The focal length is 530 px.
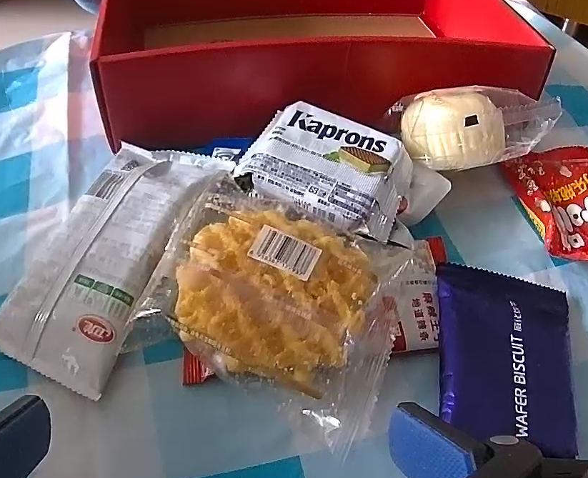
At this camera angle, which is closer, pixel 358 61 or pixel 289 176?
pixel 289 176

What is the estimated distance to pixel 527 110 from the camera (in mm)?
255

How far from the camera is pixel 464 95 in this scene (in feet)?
0.846

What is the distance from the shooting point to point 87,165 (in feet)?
0.974

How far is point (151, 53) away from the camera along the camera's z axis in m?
0.259

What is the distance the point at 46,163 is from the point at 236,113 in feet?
0.394

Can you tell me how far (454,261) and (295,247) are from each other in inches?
3.84

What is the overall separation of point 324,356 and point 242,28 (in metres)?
0.310

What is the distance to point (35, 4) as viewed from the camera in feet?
3.357

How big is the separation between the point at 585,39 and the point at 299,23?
96.6 centimetres

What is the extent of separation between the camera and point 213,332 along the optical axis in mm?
198

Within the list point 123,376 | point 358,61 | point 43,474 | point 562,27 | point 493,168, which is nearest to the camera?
point 43,474

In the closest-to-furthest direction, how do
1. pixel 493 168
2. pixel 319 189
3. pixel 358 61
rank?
1. pixel 319 189
2. pixel 358 61
3. pixel 493 168

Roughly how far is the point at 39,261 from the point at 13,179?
86 mm

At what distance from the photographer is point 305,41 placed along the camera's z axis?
0.900 ft

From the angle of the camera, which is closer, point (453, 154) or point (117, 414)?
point (117, 414)

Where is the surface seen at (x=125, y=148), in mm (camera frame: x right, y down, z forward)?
(-95, -53, 291)

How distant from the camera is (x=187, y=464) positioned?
0.200 meters

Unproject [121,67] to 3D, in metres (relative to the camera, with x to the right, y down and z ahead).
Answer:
(-0.087, -0.091, 0.259)

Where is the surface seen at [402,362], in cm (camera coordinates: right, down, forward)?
(5.0, 5.5, 23.5)

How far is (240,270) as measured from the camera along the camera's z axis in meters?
0.212

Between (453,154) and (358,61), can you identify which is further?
(358,61)

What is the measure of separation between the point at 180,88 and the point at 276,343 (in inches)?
6.10
